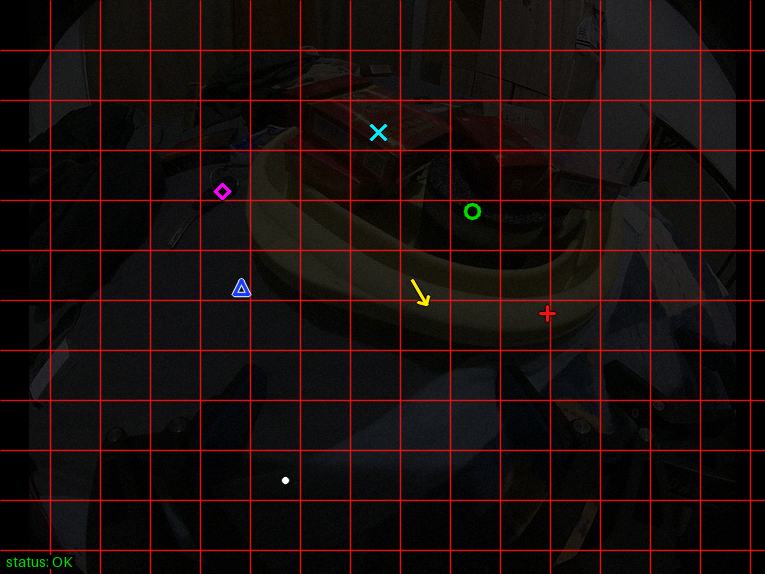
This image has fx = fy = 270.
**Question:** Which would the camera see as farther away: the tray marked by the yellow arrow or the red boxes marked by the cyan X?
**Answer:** red boxes

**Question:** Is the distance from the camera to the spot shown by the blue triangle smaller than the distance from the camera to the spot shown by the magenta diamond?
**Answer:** Yes.

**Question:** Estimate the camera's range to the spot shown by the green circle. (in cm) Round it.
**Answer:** 10

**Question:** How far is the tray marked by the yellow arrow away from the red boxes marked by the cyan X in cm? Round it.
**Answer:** 8

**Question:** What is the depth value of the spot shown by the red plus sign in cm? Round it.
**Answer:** 8

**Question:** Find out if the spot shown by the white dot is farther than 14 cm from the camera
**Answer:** No.

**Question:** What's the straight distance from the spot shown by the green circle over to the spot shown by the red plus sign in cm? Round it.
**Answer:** 5

